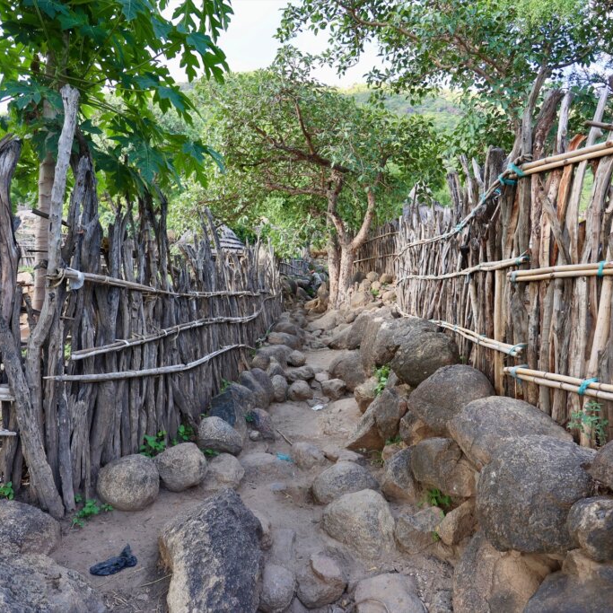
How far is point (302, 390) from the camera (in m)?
6.414
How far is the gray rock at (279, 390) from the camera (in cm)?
634.0
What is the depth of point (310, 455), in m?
4.453
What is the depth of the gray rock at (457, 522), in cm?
303.9
